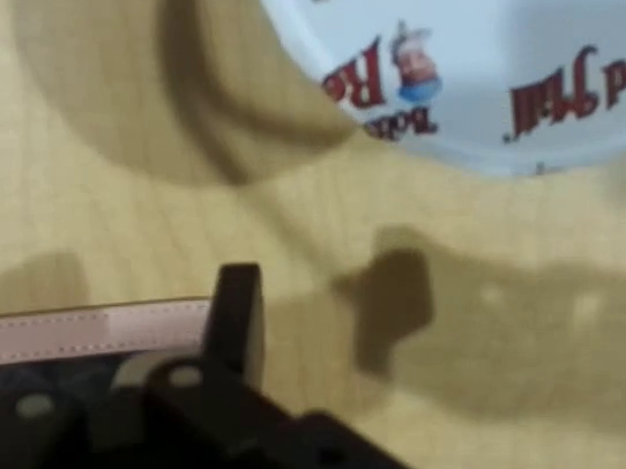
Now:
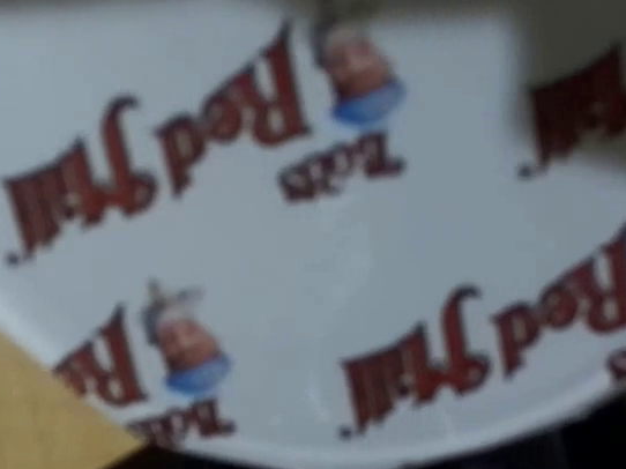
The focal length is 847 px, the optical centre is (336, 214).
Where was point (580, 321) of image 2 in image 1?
moved
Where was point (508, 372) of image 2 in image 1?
moved
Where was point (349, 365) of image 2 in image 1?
moved
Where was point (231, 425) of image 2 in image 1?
moved
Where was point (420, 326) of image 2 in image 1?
moved
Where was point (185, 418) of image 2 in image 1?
moved
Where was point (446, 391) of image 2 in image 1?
moved
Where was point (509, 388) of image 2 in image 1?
moved
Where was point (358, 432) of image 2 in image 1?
moved
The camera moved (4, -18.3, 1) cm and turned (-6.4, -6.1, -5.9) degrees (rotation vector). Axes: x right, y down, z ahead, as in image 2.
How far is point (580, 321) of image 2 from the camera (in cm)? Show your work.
Match in image 1: it moved, so can't triangulate
Estimated depth ≈ 7.0 cm
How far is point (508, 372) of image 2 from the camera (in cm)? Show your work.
Match in image 1: it moved, so can't triangulate
Estimated depth ≈ 7.2 cm
